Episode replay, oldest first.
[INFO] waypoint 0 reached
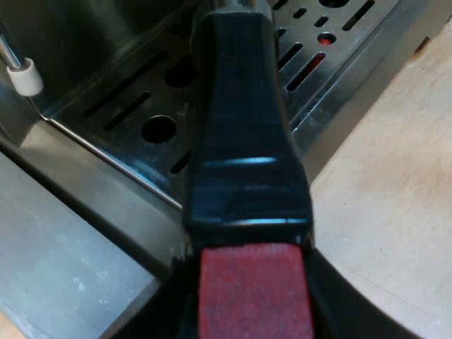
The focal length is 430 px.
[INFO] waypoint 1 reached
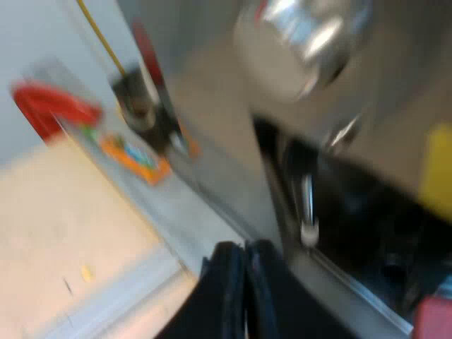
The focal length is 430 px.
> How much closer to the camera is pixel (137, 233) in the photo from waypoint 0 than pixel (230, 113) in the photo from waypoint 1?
5.5 centimetres.
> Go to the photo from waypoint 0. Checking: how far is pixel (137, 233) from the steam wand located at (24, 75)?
9.3 centimetres.
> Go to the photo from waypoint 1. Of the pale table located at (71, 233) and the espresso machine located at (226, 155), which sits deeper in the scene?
The pale table.
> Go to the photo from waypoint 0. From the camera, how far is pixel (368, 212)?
25.6 centimetres.
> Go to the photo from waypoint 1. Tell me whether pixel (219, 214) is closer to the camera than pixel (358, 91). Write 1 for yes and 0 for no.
0
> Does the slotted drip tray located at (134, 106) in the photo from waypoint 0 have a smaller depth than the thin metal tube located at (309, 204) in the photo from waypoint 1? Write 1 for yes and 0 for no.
1
